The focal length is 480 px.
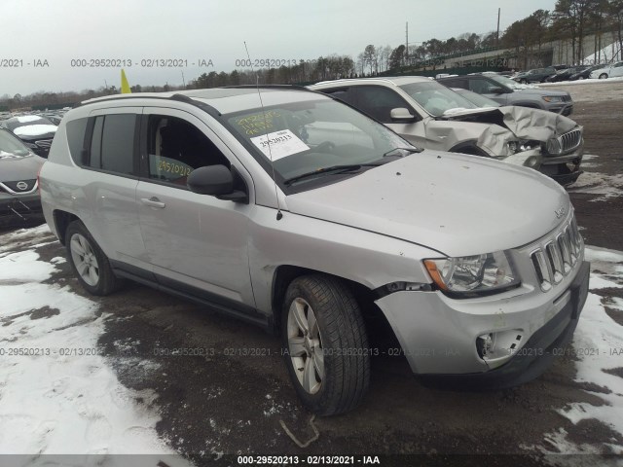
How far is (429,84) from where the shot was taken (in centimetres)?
745

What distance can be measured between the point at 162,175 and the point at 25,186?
18.4 feet

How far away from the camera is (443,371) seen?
232 centimetres

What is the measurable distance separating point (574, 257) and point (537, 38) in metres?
74.5

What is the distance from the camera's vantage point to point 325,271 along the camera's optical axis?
2547 millimetres

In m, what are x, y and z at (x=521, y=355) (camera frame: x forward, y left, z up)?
(2.26, -0.98, -0.57)

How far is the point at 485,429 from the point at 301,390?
1.03 m

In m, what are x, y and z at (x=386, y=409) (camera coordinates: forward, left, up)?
(2.80, -0.44, -1.02)

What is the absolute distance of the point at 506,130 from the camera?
6.28 metres

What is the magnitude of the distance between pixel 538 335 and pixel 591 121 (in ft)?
49.0

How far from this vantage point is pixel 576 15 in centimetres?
5947

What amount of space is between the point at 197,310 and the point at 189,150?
160 centimetres

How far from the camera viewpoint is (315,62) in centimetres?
1082

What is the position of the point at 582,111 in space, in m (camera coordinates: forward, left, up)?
(17.55, -9.86, 4.44)

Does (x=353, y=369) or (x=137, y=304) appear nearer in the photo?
(x=353, y=369)

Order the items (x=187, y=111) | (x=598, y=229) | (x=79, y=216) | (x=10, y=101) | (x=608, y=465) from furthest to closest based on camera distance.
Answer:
(x=10, y=101)
(x=598, y=229)
(x=79, y=216)
(x=187, y=111)
(x=608, y=465)

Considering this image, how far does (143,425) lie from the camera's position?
9.26 ft

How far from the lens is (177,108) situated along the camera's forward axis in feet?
11.4

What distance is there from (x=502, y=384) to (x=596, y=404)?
78cm

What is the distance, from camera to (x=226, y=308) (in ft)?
10.8

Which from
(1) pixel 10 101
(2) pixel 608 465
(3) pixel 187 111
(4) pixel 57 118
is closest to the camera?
(2) pixel 608 465

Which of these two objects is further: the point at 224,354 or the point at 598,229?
the point at 598,229
